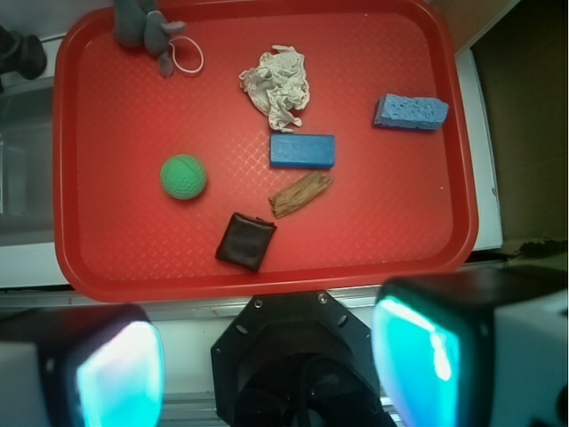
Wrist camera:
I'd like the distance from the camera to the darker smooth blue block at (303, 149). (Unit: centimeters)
About 27.9 centimeters from the camera.

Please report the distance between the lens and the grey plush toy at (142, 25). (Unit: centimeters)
About 27.7 centimeters.

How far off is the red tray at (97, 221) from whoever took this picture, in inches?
Estimated at 11.2 inches.

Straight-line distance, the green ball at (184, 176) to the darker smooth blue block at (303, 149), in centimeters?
They're about 11.3 centimeters apart.

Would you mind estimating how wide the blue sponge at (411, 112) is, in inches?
Looks like 1.2 inches.

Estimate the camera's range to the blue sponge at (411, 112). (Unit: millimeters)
Approximately 277 millimeters.

